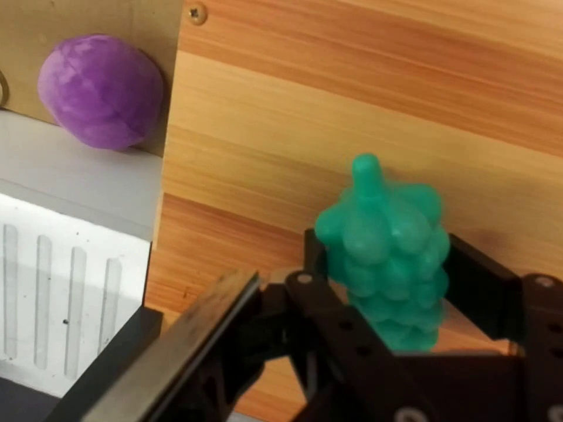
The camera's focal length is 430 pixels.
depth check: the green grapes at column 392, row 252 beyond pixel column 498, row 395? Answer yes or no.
Yes
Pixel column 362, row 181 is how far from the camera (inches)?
Roughly 5.6 in from the viewpoint.
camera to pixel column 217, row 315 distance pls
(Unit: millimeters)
The depth is 107 mm.
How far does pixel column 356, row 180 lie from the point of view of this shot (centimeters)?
14.3 cm, roughly.
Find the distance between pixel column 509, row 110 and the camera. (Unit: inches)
I'd say 5.9 in.
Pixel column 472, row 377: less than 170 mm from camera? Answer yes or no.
Yes
